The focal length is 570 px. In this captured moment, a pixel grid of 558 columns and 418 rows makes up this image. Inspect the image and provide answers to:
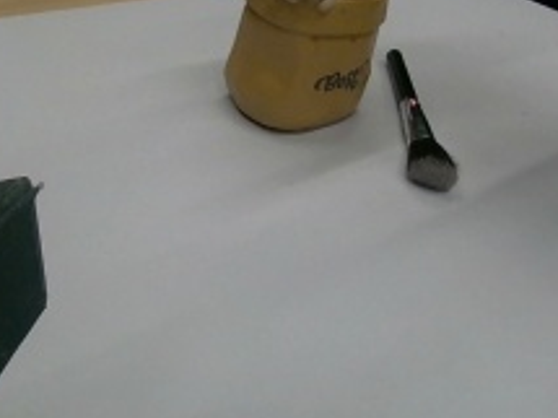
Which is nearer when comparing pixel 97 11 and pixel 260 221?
pixel 260 221

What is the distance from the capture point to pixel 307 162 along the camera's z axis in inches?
11.85

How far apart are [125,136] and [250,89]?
7.2 cm

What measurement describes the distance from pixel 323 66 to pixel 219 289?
0.134m

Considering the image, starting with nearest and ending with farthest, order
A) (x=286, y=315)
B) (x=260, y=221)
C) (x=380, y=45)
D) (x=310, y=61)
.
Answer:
(x=286, y=315), (x=260, y=221), (x=310, y=61), (x=380, y=45)

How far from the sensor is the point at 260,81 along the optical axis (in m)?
0.301

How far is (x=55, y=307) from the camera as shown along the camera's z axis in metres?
0.206

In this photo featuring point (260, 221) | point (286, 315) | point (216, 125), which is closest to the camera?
point (286, 315)

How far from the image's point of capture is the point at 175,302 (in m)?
0.217

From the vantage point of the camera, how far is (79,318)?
8.04 inches

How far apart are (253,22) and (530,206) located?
6.93 inches

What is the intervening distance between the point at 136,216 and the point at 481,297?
153 mm

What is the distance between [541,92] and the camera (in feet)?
1.346

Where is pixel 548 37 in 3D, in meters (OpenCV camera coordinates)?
(0.242, -0.154, 0.501)

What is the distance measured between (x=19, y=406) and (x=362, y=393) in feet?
0.367

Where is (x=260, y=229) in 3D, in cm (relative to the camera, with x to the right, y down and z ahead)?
(-0.8, 0.9, 25.5)

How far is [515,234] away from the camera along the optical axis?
28.1 cm

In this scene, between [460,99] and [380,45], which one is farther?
[380,45]

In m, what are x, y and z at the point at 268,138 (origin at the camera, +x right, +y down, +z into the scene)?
(-0.006, -0.039, 0.311)

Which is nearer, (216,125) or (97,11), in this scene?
(216,125)

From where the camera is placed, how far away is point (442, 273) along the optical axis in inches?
9.92

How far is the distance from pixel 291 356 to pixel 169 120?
0.160 m

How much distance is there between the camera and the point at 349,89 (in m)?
0.315
